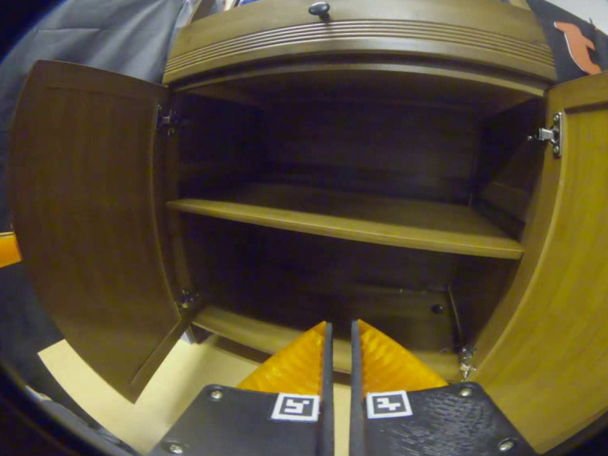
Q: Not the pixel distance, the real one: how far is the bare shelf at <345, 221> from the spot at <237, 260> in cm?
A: My estimate is 39.7 centimeters.
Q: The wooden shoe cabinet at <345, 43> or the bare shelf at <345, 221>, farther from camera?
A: My answer is the bare shelf.
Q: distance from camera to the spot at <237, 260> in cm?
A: Maybe 63.0 centimeters.
